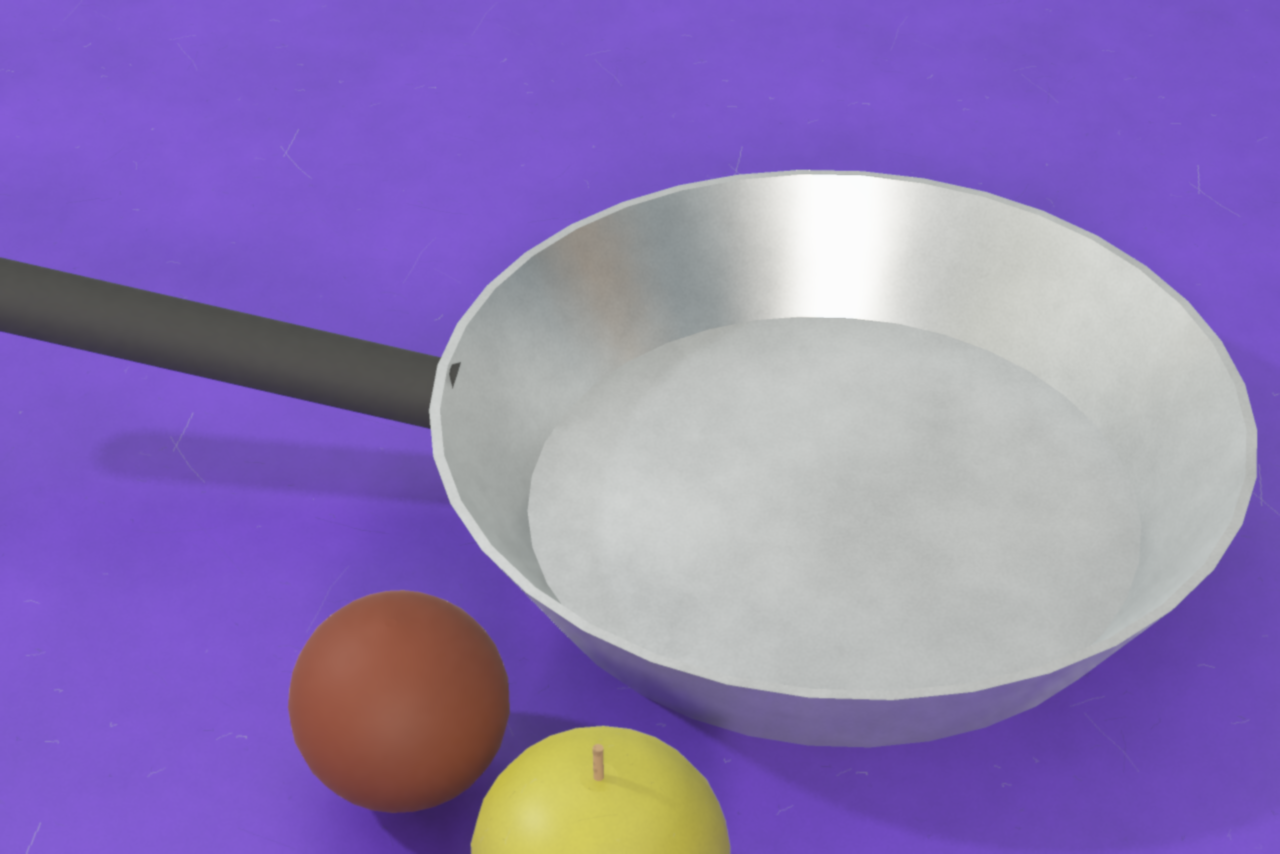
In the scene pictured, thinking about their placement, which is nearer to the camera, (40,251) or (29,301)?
(29,301)

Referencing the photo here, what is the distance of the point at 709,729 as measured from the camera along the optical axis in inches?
23.68

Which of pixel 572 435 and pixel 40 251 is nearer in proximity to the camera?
pixel 572 435

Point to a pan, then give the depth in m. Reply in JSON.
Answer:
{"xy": [791, 441], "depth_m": 0.688}

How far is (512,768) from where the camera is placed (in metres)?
0.527

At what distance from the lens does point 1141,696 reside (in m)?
0.610

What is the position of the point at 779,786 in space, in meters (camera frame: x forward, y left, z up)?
(0.586, -0.037, -0.096)

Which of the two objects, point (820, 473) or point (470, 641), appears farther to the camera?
point (820, 473)

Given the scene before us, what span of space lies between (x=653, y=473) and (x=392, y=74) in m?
0.265

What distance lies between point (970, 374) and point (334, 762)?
0.267 meters

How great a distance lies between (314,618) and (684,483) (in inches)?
4.77

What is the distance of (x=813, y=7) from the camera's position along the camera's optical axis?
905 mm

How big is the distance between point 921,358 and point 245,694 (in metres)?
0.250

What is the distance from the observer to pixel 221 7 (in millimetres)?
908

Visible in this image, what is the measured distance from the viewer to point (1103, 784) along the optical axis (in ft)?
1.922

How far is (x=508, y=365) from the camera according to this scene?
0.681 metres

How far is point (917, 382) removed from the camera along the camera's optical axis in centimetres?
71.0

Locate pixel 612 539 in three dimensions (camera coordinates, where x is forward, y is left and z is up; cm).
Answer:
(65.4, 0.8, -3.4)
